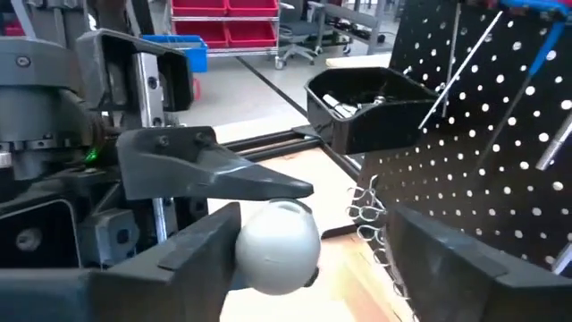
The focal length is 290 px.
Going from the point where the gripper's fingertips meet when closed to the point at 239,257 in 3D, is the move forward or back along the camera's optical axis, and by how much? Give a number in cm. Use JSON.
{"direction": "back", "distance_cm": 1.9}

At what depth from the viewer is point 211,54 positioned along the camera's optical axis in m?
3.188

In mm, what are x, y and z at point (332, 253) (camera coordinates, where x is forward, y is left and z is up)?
(456, -73, -144)

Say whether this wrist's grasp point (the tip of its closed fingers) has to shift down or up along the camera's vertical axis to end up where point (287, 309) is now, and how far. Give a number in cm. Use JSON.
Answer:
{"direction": "down", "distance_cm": 17.6}

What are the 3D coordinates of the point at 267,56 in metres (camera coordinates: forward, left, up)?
(3.722, 0.250, 1.373)

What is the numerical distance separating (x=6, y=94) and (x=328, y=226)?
1.426ft

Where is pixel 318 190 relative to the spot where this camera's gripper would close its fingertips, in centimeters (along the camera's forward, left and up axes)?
(46.5, -5.3, -3.6)

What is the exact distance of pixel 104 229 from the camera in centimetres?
12.6

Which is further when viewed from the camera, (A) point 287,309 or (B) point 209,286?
(A) point 287,309

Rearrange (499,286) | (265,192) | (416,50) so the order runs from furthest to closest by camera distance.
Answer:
(416,50)
(265,192)
(499,286)

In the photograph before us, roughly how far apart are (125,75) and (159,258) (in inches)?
4.49

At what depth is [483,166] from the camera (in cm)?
24.2

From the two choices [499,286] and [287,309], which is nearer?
[499,286]

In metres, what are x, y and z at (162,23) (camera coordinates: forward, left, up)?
(3.256, 1.425, 1.587)

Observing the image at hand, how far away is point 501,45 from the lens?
0.685 feet

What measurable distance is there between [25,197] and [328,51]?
4.328 meters

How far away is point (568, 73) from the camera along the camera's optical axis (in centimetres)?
17.7

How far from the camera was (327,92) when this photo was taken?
0.307 metres

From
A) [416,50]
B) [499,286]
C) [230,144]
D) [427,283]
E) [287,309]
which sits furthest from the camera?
[230,144]

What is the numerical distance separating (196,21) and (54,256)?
337.3cm

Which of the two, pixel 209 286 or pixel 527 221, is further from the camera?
pixel 527 221

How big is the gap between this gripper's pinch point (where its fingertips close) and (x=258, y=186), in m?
0.025

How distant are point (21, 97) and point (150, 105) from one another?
0.283 feet

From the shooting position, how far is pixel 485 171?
0.240 m

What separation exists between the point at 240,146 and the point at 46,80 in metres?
0.495

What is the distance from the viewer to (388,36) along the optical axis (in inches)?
133.21

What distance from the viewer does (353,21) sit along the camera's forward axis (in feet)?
10.985
